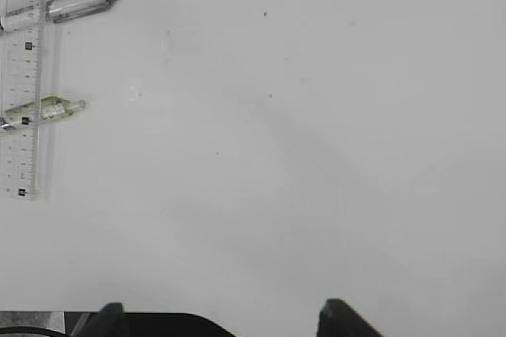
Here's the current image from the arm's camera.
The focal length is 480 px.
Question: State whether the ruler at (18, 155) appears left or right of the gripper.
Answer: left

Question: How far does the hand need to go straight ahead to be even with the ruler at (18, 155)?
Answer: 23.0 centimeters

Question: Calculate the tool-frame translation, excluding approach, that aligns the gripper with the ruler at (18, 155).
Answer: 13.7 centimeters to the left, then 2.9 centimeters down

